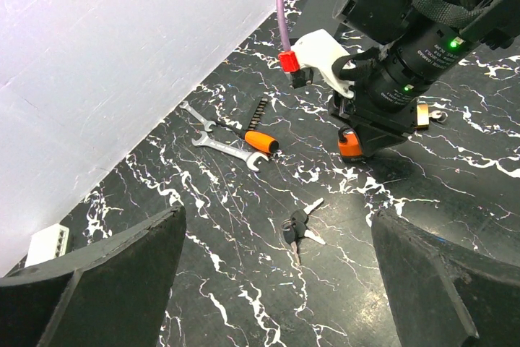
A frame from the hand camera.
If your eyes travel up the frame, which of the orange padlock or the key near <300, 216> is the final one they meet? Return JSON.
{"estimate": "the orange padlock"}

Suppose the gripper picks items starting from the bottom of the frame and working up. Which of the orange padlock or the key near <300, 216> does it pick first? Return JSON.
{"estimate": "the key"}

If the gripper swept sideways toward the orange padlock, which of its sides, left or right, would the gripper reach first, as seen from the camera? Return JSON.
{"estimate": "left"}

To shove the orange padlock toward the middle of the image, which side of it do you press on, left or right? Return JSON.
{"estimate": "right"}

